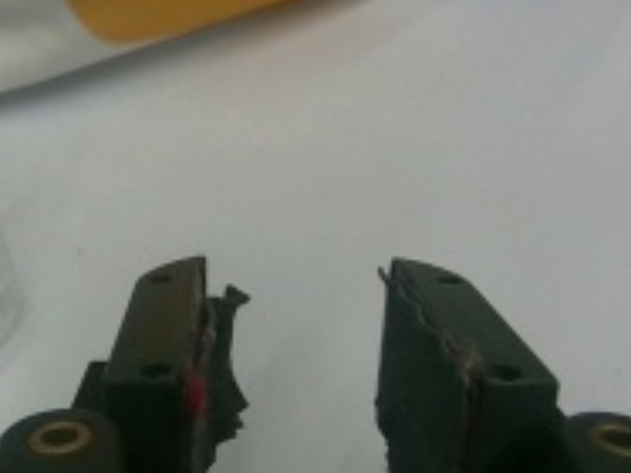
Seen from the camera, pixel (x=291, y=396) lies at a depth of 6.2 inches.
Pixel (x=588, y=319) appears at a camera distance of 7.1 inches.
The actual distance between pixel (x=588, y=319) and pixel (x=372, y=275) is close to 2.0 inches.
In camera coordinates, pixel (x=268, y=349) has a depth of 6.4 inches.
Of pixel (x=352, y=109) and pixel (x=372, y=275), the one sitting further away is pixel (x=352, y=109).
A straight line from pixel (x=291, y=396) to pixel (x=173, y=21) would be 4.1 inches long.
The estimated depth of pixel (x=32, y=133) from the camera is 7.6 inches.
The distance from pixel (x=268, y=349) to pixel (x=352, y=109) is 3.2 inches.
